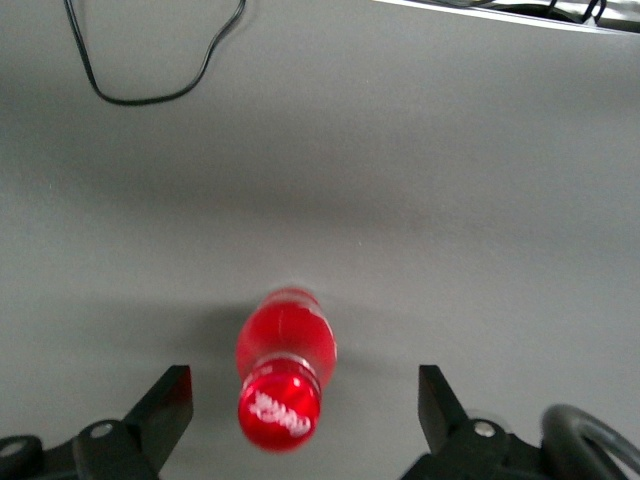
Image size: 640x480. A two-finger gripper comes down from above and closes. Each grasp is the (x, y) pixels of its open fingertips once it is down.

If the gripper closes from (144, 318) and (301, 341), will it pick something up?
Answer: No

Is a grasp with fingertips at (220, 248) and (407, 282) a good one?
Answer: No

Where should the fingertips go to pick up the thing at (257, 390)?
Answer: [[216, 379], [347, 385]]

